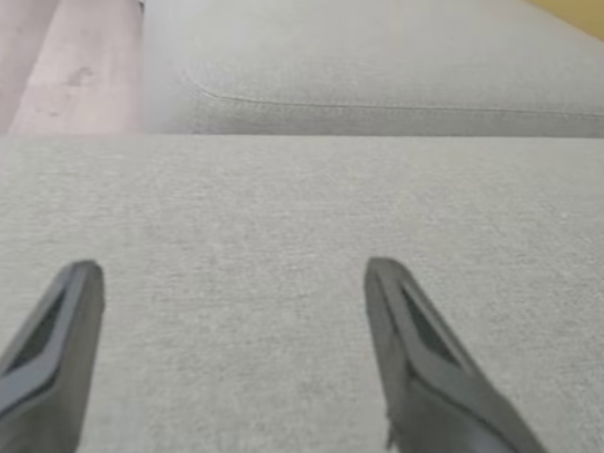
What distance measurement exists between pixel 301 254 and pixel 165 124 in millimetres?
381

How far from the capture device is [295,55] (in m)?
0.62

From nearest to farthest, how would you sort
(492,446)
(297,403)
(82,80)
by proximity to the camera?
(492,446) < (297,403) < (82,80)

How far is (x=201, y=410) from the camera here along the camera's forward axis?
0.20m

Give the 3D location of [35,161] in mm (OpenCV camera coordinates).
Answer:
(-138, -34, 330)

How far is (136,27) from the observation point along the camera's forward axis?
190.9cm

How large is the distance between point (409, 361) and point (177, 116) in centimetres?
53.7

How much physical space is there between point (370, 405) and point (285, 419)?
0.03m

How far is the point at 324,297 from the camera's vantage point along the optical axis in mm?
249

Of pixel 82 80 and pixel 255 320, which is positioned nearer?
pixel 255 320

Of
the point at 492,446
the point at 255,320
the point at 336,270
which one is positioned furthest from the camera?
the point at 336,270

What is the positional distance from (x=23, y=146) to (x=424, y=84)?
389 mm

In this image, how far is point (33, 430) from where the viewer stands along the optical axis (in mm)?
71

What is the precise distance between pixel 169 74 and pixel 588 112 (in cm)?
39.9

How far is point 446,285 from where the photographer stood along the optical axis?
266 mm

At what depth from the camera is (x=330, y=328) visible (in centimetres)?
23.4

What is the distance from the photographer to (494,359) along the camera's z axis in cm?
23.2

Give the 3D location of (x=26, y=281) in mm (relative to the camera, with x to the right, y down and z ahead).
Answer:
(-102, 20, 236)

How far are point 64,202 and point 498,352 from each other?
191mm

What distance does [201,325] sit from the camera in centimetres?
22.7

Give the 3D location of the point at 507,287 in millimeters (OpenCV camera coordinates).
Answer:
(80, 24, 270)

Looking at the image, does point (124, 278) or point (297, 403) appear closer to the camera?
point (297, 403)
